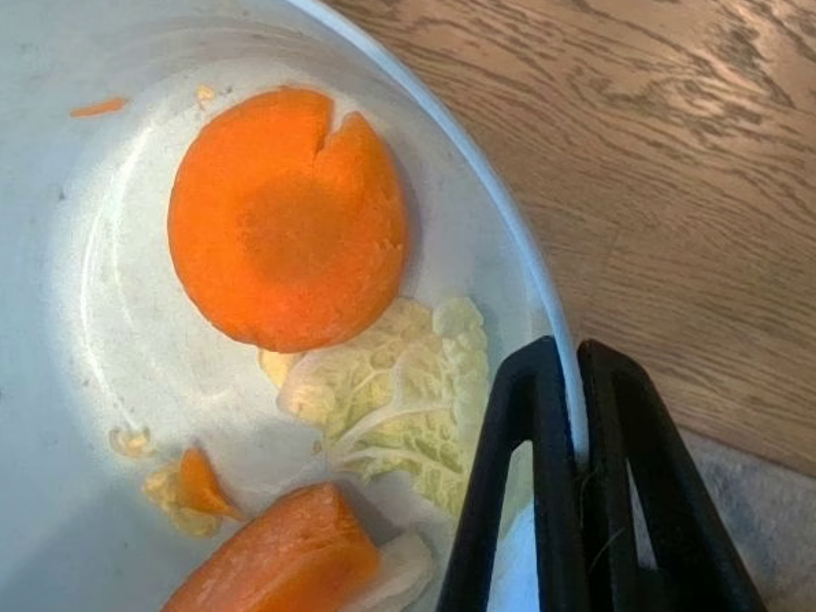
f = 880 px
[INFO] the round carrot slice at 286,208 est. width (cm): 4.0
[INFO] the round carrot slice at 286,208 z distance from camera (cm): 13.9
